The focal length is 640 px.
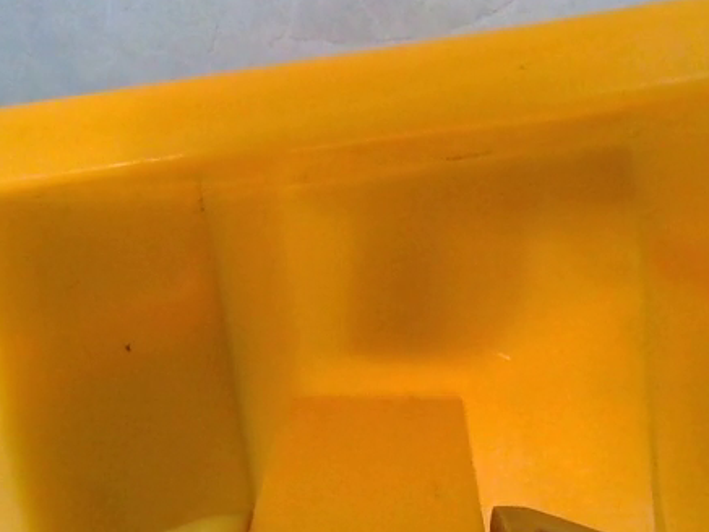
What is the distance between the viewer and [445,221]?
14.6 centimetres

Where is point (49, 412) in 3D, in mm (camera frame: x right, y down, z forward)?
(-43, 21, 89)

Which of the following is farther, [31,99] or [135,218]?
[31,99]

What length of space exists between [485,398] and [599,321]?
3.1 cm

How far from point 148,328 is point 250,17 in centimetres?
7.8

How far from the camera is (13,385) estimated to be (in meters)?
0.084

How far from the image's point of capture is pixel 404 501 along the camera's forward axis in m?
0.085

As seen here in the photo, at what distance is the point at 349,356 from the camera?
0.500ft

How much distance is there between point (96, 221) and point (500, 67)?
7.0 cm

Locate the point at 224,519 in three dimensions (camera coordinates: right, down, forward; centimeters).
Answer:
(-1.8, 3.4, 8.4)

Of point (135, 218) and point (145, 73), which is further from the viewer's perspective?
point (145, 73)

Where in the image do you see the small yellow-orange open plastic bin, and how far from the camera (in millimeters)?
(73, 368), 96 millimeters

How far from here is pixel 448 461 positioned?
0.307 feet

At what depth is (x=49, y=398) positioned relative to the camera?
0.090m

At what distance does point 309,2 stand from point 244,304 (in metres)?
0.071

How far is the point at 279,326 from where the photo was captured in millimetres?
154

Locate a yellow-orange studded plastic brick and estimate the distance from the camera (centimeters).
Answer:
(364, 482), 8.9 centimeters

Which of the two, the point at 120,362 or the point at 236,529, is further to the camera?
the point at 120,362

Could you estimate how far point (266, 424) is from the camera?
6.20 inches
